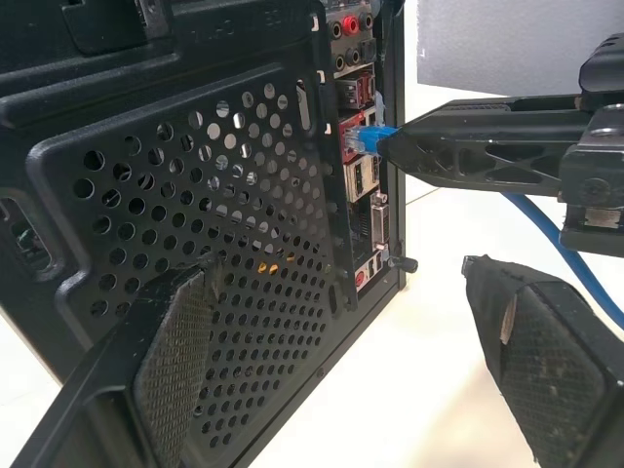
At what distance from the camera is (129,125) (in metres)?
0.101

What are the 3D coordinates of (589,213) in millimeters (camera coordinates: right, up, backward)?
(79, 7, -108)

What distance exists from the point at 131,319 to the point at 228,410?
0.106 metres

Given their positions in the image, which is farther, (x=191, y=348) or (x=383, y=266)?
(x=383, y=266)

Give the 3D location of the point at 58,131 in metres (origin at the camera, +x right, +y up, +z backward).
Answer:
(-0.061, 0.025, -0.091)

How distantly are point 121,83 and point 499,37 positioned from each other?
733 millimetres

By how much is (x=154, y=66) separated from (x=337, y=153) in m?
0.086

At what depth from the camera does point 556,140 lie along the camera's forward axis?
0.103 meters

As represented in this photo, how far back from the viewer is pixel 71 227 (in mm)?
97

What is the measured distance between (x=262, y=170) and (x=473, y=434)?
15.6 cm

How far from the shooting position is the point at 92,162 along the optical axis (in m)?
0.099

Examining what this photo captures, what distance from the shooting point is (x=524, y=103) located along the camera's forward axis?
0.418ft

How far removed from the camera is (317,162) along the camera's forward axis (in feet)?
0.538

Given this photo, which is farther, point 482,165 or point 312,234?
point 312,234

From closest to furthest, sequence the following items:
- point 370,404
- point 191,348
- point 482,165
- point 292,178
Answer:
point 191,348 → point 482,165 → point 292,178 → point 370,404

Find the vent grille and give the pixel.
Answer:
(215,245)

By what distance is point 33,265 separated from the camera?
0.096 meters

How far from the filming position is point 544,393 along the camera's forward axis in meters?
0.067
